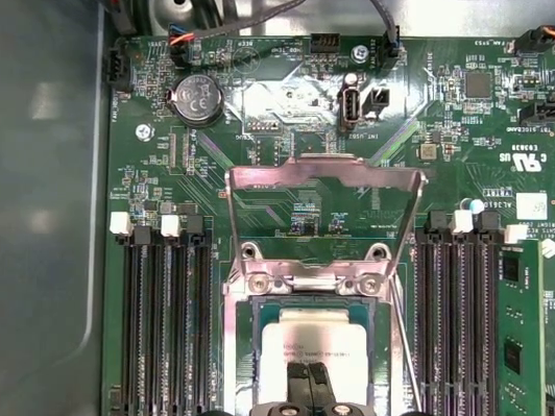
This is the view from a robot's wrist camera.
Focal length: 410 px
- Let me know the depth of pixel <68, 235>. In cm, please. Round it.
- 16 cm.
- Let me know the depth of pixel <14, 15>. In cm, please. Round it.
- 12 cm.
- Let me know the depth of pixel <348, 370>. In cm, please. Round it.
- 17 cm.
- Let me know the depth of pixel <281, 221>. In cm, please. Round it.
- 18 cm.
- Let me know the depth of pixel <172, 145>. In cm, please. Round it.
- 18 cm.
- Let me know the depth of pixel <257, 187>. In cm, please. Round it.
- 18 cm.
